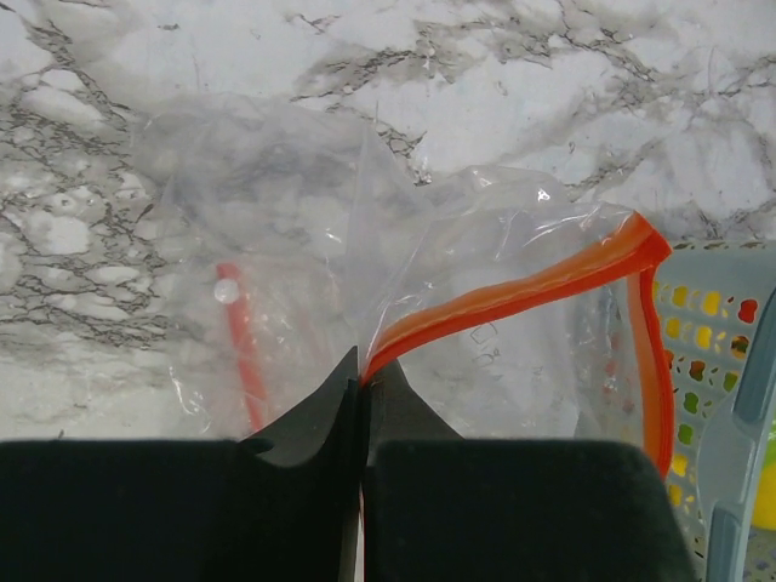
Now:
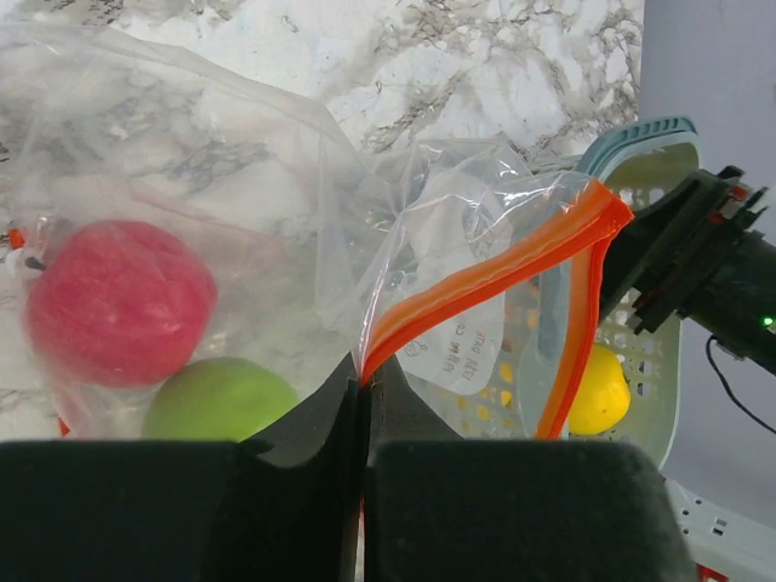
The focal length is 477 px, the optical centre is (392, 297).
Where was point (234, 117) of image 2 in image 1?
[442, 162]
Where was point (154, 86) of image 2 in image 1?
[386, 132]
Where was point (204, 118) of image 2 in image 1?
[418, 161]
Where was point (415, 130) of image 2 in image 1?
[600, 190]
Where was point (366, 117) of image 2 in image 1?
[555, 173]
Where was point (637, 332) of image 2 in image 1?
moved
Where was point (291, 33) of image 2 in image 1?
[501, 96]
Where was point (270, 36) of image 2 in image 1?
[484, 98]
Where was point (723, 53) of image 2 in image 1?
out of view
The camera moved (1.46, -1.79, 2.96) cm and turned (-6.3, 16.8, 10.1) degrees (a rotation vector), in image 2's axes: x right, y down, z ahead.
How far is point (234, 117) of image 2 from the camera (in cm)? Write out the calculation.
Match in image 1: (442, 162)
Lens distortion: small
With the camera's turn undone = (442, 162) rotated by (6.3, -16.8, -10.1) degrees = (270, 105)
Disparity in x = 270 - 234 = 36 px
Pixels from centre = 270 - 392 = -122 px
Depth = (focal length * move right - pixels from centre * move ahead) / disparity = (477 * 1.46 - (-122) * 2.96) / 36 = (696.42 - (-361.12)) / 36 = 1057.54 / 36 = 29.4 cm
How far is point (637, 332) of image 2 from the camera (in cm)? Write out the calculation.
Match in image 1: it moved, so can't triangulate
Estimated depth: about 27.8 cm
